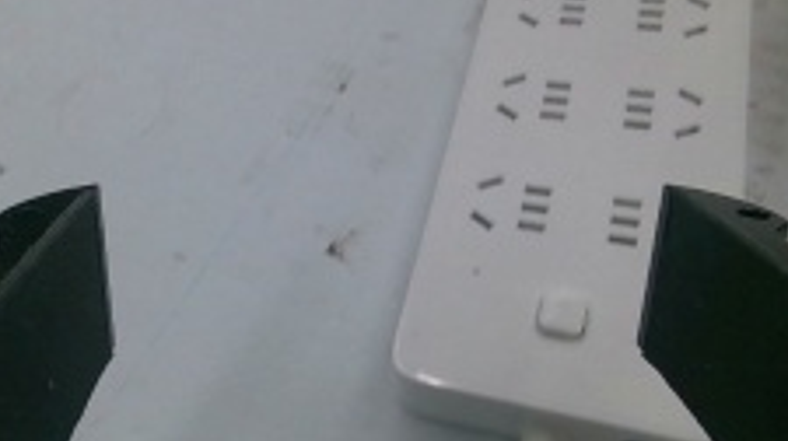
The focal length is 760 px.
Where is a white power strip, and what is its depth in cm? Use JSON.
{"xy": [604, 92], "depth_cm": 24.3}
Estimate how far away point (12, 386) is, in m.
0.077
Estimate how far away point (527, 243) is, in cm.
22.0
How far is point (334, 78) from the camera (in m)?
0.310
